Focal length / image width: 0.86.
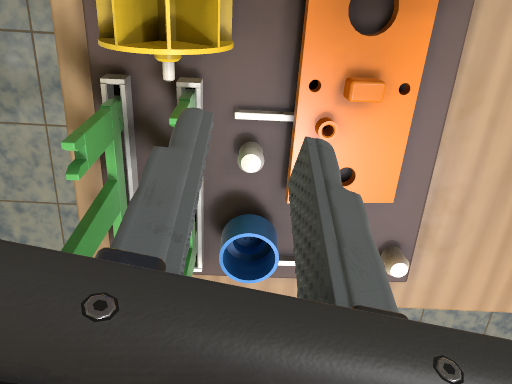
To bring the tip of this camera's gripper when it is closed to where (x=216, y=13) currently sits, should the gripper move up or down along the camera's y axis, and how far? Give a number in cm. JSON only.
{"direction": "up", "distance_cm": 9.3}

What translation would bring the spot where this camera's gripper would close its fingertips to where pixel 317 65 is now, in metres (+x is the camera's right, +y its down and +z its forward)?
(0.046, -0.079, 0.175)

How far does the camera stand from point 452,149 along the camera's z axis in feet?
1.262

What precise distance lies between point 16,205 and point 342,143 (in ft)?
4.235

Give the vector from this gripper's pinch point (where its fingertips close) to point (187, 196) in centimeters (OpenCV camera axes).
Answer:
(-1.5, 1.6, -4.8)

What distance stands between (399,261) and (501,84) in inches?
6.71

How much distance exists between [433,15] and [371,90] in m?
0.070

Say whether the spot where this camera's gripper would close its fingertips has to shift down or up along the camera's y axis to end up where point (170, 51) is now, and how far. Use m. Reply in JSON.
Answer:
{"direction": "up", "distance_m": 0.067}

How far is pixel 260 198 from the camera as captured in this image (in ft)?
1.298

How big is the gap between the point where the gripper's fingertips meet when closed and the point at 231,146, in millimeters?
224

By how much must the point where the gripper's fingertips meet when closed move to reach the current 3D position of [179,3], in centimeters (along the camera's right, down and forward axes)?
(-4.7, -10.4, 12.6)

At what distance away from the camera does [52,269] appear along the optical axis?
6.1cm

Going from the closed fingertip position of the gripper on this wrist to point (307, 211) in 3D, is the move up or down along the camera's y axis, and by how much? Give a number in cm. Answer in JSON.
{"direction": "down", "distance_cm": 2.0}

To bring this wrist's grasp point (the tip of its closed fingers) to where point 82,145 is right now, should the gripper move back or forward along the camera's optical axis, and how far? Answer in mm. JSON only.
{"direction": "forward", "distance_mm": 114}

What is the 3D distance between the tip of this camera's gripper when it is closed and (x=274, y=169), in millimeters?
232

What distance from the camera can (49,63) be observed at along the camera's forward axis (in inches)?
46.35

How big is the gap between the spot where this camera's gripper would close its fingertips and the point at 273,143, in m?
0.223

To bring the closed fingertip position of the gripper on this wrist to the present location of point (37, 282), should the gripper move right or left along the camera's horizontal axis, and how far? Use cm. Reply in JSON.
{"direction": "left", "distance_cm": 2.8}

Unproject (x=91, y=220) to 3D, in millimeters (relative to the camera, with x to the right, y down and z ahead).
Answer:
(-108, 19, 290)

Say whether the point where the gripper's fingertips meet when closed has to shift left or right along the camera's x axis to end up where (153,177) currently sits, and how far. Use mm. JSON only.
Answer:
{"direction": "left", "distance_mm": 23}
